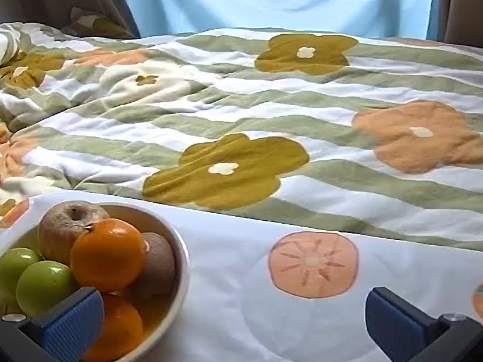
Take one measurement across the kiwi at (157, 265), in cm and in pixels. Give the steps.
Actual size: about 5.5 cm
Edges: (149, 299), (164, 237)
Size in pixels = sqrt((164 - 149)^2 + (299 - 237)^2) = 64 px
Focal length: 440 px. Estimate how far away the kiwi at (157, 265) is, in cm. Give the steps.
Distance = focal length * actual size / size in pixels = 440 * 5.5 / 64 = 37.8 cm
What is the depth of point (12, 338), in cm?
8.0
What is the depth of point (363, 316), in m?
0.33
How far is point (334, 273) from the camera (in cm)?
36.9
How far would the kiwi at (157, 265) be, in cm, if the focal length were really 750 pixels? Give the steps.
Distance = focal length * actual size / size in pixels = 750 * 5.5 / 64 = 64.5 cm
